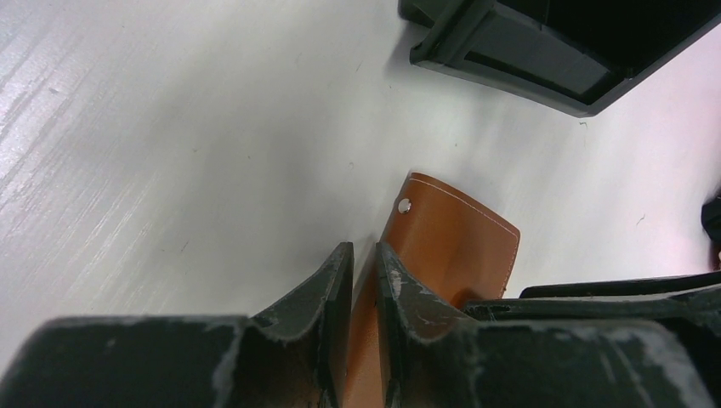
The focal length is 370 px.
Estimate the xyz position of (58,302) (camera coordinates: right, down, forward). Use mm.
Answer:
(-87, 27, 102)

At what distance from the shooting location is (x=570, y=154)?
9.32 inches

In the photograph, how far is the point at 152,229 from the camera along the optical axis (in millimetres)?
113

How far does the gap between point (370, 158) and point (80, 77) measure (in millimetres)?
97

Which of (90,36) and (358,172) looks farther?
(358,172)

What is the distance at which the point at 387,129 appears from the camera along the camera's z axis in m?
0.155

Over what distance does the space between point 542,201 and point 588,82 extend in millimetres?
81

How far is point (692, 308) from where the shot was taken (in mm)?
79

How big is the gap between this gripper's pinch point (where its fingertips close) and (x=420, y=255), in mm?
28

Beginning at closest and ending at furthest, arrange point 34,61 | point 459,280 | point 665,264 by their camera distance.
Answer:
1. point 34,61
2. point 459,280
3. point 665,264

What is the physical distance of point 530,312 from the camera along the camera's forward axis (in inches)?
4.64

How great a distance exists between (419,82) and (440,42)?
0.042 m

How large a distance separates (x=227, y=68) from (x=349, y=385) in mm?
129

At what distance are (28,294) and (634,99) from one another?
0.361 meters

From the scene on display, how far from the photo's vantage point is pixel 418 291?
94 millimetres

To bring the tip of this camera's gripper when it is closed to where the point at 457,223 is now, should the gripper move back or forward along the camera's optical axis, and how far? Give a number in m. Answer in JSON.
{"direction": "forward", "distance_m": 0.020}

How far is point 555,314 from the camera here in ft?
0.363

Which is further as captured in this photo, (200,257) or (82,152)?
(200,257)

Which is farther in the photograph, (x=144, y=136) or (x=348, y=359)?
(x=348, y=359)

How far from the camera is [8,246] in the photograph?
9.5 centimetres

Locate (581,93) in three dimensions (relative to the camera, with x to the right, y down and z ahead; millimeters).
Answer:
(102, -53, 172)

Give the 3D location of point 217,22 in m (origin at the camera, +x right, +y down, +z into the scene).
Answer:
(-0.047, -0.057, 0.114)

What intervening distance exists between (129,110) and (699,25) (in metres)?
0.204

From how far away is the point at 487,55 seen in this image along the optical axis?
133mm

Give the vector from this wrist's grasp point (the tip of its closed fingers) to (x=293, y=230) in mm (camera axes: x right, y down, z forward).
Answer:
(-25, -9, -11)

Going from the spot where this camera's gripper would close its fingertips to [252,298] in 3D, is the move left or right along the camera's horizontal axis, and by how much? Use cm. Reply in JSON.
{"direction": "left", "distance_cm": 4.0}

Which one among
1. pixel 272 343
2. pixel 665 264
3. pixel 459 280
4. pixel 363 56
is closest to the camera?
pixel 272 343
